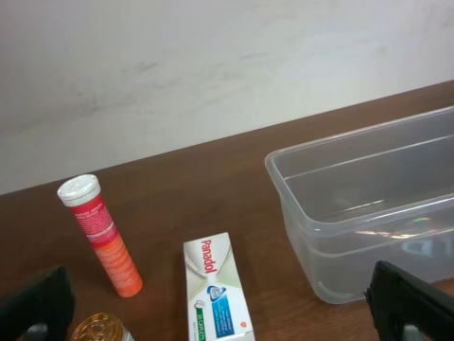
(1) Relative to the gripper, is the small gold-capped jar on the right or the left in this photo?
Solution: Left
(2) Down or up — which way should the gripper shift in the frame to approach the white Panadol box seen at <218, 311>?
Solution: Down
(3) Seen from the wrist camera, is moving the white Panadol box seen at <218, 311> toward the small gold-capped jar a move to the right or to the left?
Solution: Left
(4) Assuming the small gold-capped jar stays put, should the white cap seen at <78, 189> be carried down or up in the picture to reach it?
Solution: Down
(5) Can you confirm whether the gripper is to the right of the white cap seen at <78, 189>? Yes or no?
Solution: Yes
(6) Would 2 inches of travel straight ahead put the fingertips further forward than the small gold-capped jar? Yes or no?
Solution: No
